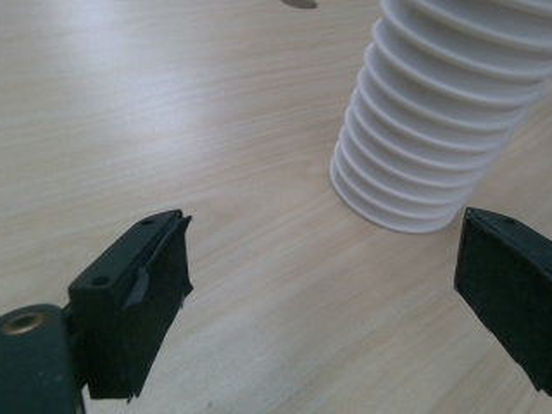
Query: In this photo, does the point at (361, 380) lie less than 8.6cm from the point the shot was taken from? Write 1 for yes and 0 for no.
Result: 0
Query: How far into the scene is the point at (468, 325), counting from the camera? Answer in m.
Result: It's roughly 0.186m from the lens.
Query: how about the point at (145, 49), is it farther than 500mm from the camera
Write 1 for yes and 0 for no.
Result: 0
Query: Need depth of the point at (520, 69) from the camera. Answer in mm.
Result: That's 149mm.
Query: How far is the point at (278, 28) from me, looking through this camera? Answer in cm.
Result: I'd estimate 39.7cm.
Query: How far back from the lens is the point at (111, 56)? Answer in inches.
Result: I'd say 12.2in.
